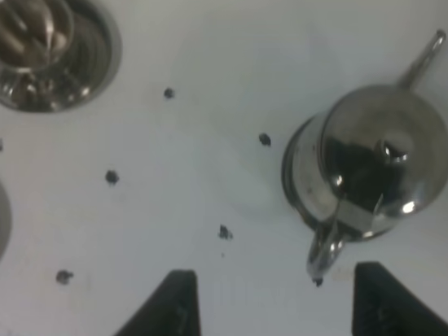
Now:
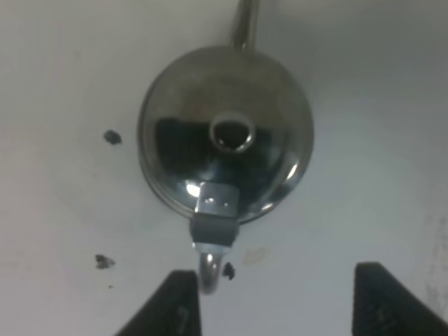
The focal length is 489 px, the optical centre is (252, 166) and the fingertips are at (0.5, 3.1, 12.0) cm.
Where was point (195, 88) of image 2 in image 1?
[374, 110]
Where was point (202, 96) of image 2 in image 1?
[379, 117]
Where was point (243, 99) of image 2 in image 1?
[409, 128]
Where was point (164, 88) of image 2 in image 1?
[350, 104]
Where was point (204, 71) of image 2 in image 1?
[383, 100]
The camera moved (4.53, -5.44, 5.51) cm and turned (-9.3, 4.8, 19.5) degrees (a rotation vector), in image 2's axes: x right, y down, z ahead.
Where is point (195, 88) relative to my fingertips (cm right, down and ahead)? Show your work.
In image 1: (374, 110)
Lens distortion: small
With the camera's turn undone = (374, 110) rotated by (9.3, -4.8, -19.5) degrees = (296, -2)
Disparity in x = 296 − 195 = 101 px
Pixels from centre = 296 − 252 = 44 px
Depth = (focal length × move right − pixels from centre × move ahead) / disparity = (489 × 4.53 − 44 × 5.51) / 101 = (2215.17 − 242.44) / 101 = 1972.73 / 101 = 19.5 cm
Right of the camera = (x − centre x) × depth / focal length = (195 − 252) × 19.5 / 489 = -2.3 cm
Down from the camera = (y − centre y) × depth / focal length = (88 − 166) × 19.5 / 489 = -3.1 cm
From the fingertips = (right, down, depth) − fingertips = (-2.3, -3.1, 19.5) − (0.5, 3.1, 12.0) = (-2.8, -6.2, 7.5) cm
If I closed now, would that point be between the fingertips? no
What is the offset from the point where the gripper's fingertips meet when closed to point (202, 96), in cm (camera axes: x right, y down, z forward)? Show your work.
In image 1: (379, 117)
Lens distortion: small
With the camera's turn undone = (379, 117) rotated by (9.3, -4.8, -19.5) degrees = (303, 4)
Disparity in x = 303 − 202 = 101 px
Pixels from centre = 303 − 252 = 51 px
Depth = (focal length × move right − pixels from centre × move ahead) / disparity = (489 × 4.53 − 51 × 5.51) / 101 = (2215.17 − 281.01) / 101 = 1934.16 / 101 = 19.2 cm
Right of the camera = (x − centre x) × depth / focal length = (202 − 252) × 19.2 / 489 = -2.0 cm
Down from the camera = (y − centre y) × depth / focal length = (96 − 166) × 19.2 / 489 = -2.7 cm
From the fingertips = (right, down, depth) − fingertips = (-2.0, -2.7, 19.2) − (0.5, 3.1, 12.0) = (-2.5, -5.8, 7.2) cm
If I closed now, would that point be between the fingertips? no
